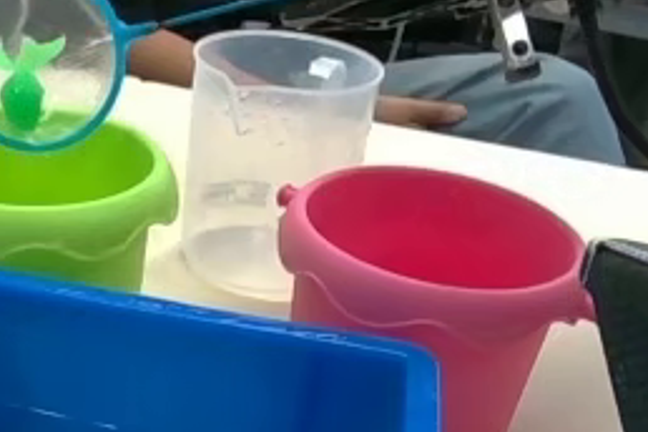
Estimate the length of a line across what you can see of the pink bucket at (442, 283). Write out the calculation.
True size: about 10.5 cm
Opposite edges: (334, 174), (530, 373)
Apparent size = sqrt((530 - 334)^2 + (373 - 174)^2) = 279 px
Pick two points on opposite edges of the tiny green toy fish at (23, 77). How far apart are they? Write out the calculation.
True size: about 3.6 cm
Opposite edges: (23, 38), (23, 131)
Apparent size = 131 - 38 = 93 px
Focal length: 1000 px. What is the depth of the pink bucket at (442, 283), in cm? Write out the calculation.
Depth = focal length * true size / apparent size = 1000 * 10.5 / 279 = 37.6 cm
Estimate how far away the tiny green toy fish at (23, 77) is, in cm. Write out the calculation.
Depth = focal length * true size / apparent size = 1000 * 3.6 / 93 = 38.7 cm
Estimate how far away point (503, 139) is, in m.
1.06
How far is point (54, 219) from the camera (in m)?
0.36
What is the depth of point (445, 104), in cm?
107.9
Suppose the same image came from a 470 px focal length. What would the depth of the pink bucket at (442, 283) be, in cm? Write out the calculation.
Depth = focal length * true size / apparent size = 470 * 10.5 / 279 = 17.7 cm
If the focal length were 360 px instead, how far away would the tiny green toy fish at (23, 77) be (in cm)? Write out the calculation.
Depth = focal length * true size / apparent size = 360 * 3.6 / 93 = 13.9 cm
